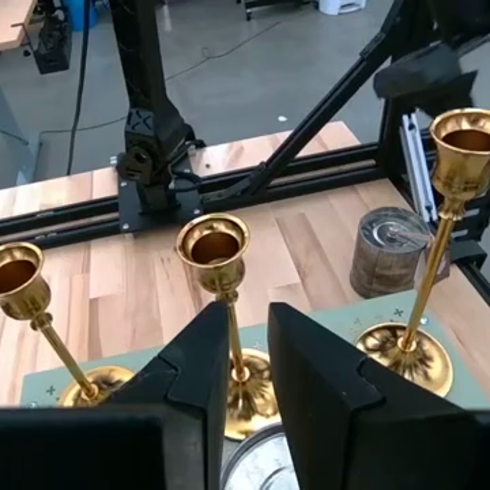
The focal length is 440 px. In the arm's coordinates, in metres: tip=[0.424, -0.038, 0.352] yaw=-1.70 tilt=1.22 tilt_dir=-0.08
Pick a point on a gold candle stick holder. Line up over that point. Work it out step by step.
Gold candle stick holder: at (477, 135)
Going straight down, the gripper lands: below the picture
Offset right in the picture: about 0.099 m
Offset up in the picture: about 0.094 m
Picture right, in the arm's axes = (cos(yaw), sin(yaw)) = (cos(-1.70), sin(-1.70)) = (-0.129, -0.992)
Picture up, in the arm's axes = (-sin(yaw), cos(yaw)) = (0.992, -0.129)
Move = offset right * picture right + offset up * picture up = 0.099 * (-0.129, -0.992) + 0.094 * (0.992, -0.129) = (0.080, -0.110) m
New position = tip + move = (0.424, -0.038) + (0.080, -0.110) = (0.504, -0.148) m
Length of the move = sqrt(0.080^2 + (-0.110)^2) = 0.136 m
Lined up before the move (within 0.02 m)? 0.136 >= 0.02, so no
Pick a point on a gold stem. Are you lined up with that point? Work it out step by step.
Gold stem: at (41, 324)
Going straight down, the gripper lands: below the picture
Offset right in the picture: about -0.103 m
Offset up in the picture: about 0.068 m
Picture right, in the arm's axes = (cos(yaw), sin(yaw)) = (cos(-1.70), sin(-1.70)) = (-0.129, -0.992)
Picture up, in the arm's axes = (-sin(yaw), cos(yaw)) = (0.992, -0.129)
Move = offset right * picture right + offset up * picture up = -0.103 * (-0.129, -0.992) + 0.068 * (0.992, -0.129) = (0.081, 0.093) m
New position = tip + move = (0.424, -0.038) + (0.081, 0.093) = (0.505, 0.055) m
Length of the move = sqrt(0.081^2 + 0.093^2) = 0.123 m
Lined up (within 0.02 m)? 0.123 >= 0.02, so no
